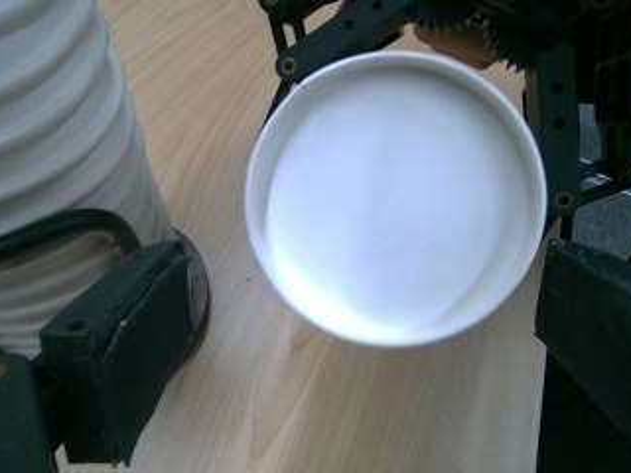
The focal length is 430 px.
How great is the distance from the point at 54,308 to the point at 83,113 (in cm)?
7.1

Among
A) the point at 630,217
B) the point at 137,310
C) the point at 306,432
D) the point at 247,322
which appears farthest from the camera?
the point at 630,217

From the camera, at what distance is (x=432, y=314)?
0.370ft

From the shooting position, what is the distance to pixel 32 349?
165 millimetres

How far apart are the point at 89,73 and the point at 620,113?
147mm

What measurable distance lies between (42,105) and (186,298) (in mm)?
56

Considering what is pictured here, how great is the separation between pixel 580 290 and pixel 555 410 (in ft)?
0.601

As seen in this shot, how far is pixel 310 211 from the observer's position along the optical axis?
4.48 inches

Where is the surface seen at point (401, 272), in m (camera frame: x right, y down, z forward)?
(0.023, 0.010, 0.112)

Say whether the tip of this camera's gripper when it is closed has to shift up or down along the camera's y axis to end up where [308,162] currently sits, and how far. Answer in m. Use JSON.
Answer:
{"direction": "up", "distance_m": 0.027}

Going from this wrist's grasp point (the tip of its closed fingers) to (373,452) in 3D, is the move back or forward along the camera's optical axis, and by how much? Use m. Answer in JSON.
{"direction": "forward", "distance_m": 0.091}

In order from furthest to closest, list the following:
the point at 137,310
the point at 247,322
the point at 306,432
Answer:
the point at 247,322, the point at 306,432, the point at 137,310

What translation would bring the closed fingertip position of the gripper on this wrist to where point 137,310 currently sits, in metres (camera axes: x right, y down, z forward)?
(-0.040, 0.005, -0.041)

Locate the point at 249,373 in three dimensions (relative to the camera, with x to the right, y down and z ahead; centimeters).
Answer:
(-3.4, 7.1, 22.1)

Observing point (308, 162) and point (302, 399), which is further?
point (302, 399)

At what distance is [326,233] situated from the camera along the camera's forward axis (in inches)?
4.48

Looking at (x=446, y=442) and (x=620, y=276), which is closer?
(x=620, y=276)

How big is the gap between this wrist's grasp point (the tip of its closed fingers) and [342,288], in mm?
7

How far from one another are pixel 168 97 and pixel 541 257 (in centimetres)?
29.0

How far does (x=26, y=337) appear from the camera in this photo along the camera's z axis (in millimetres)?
154

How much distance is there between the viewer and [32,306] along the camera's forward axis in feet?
0.454

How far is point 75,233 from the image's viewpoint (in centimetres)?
11.7

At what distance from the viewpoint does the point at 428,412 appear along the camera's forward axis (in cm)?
21.6

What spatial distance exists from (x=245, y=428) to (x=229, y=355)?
3.7 cm

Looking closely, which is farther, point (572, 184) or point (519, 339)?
point (519, 339)

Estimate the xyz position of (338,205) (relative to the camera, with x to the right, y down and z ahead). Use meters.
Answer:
(0.006, -0.008, 0.113)

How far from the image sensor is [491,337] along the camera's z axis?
0.241 m
